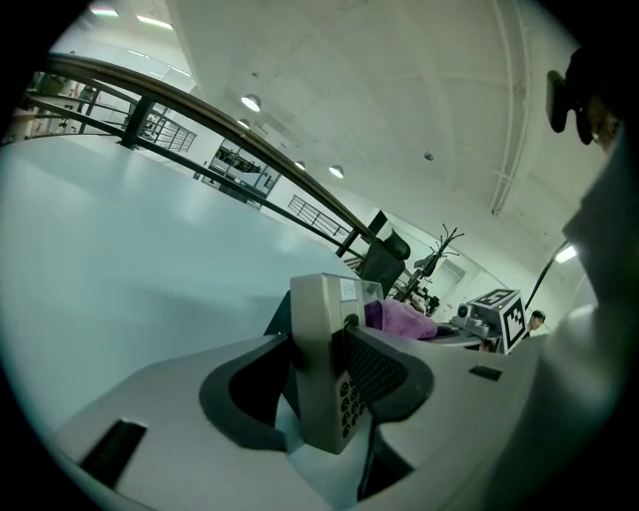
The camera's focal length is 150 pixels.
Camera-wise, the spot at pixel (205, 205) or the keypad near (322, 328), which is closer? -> the keypad near (322, 328)
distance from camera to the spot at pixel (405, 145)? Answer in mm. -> 2773 millimetres
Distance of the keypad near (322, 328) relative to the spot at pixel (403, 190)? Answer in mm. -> 4790 millimetres
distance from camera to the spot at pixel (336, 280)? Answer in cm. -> 11 centimetres
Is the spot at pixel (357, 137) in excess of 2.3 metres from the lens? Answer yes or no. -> yes
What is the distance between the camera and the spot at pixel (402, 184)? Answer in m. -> 3.79 metres
